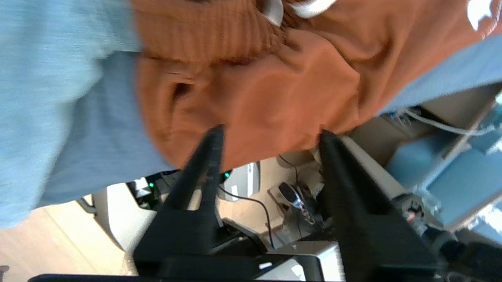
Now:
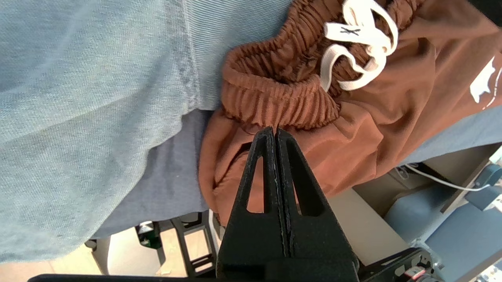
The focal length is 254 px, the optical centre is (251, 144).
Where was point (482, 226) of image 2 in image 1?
[484, 168]
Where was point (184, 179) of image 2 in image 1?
[132, 136]
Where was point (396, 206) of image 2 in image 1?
[397, 154]
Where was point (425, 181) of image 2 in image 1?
[427, 128]
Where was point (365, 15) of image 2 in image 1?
out of view
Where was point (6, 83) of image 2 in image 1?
out of view
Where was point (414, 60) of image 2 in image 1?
out of view
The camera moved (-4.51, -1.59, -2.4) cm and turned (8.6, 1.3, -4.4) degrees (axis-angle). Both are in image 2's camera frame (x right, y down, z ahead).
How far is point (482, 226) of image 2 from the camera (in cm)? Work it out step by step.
In image 1: (484, 168)
Lens distortion: small
Corrected for the turn = (484, 168) rotated by (-8.6, -1.3, 4.4) degrees = (477, 224)
Parallax in x = 477 - 482 = -5 px, too small to triangulate
Depth by eye ≈ 110.0 cm
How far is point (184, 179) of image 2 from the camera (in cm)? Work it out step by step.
In image 1: (132, 136)
Lens distortion: small
Corrected for the turn = (132, 136) rotated by (-8.6, -1.3, 4.4) degrees = (124, 165)
Parallax in x = 124 - 184 = -60 px
Pixels from centre = 124 - 251 = -127 px
Depth = (focal length × move right - pixels from centre × move ahead) / parallax = (254 × (-4.51) - (-127) × (-2.4)) / (-60) = (-1145.54 - 304.8) / (-60) = -1450.34 / (-60) = 24.2 cm
